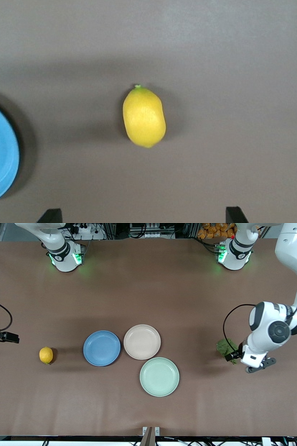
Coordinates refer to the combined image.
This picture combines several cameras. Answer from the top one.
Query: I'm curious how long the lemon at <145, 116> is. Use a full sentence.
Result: Tip to tip, the lemon at <145, 116> measures about 9.4 centimetres.
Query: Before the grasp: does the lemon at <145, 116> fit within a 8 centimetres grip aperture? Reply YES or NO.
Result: YES
